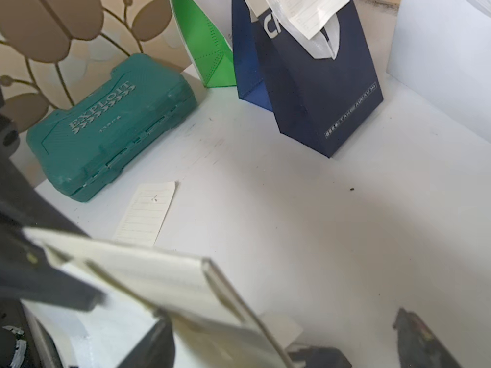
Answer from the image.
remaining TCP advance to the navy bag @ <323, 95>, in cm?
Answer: Estimated 32.2 centimetres.
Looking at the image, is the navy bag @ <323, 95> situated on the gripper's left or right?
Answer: That's right.
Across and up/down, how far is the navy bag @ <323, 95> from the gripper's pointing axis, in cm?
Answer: It's 4.9 centimetres to the right and 3.6 centimetres down.
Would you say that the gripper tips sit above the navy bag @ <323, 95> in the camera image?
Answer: No.
